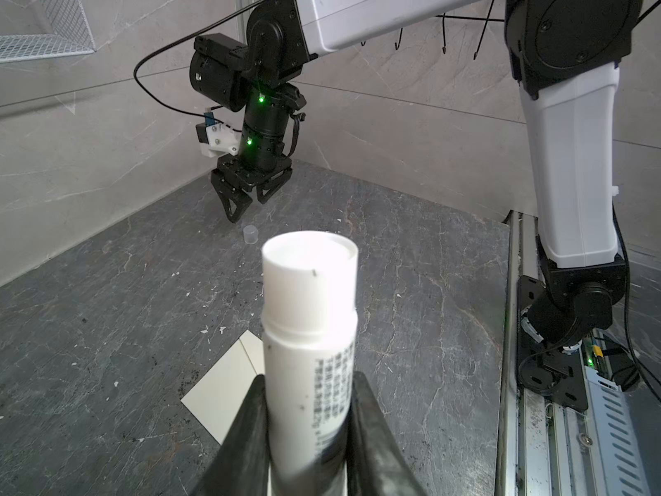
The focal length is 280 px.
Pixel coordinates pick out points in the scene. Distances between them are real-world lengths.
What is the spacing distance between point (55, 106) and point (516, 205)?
3.001ft

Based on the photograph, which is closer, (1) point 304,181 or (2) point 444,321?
(2) point 444,321

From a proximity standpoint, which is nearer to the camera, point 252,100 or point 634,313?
point 252,100

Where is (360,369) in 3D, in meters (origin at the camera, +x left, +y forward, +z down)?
(-0.037, 0.370, 0.146)

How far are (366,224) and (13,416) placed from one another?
1.873 feet

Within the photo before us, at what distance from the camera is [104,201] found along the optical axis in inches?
20.77

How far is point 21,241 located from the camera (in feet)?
1.414

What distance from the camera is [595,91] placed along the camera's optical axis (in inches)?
9.29

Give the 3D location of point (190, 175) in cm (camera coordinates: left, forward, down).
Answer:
(37.0, 69.2, -17.9)

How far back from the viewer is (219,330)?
1.275 feet

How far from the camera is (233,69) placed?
30.5 cm

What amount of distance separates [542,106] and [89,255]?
2.195ft

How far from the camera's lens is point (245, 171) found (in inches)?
14.63

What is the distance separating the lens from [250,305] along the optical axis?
42.5 centimetres

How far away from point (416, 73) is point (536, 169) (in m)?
0.412

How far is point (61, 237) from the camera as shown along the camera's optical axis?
481 mm

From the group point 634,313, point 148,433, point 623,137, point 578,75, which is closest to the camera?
point 578,75
